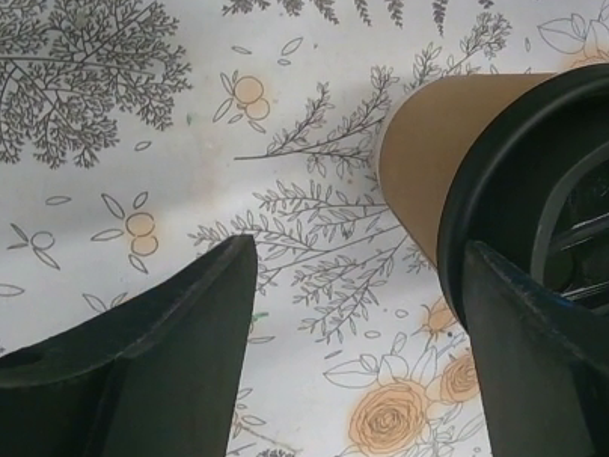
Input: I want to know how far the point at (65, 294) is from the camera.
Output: That's 21.8 cm.
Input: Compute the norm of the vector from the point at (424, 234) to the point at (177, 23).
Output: 10.8 cm or so.
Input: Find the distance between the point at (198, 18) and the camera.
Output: About 19.7 cm.
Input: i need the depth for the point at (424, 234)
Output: The point at (424, 234) sits about 16.6 cm away.
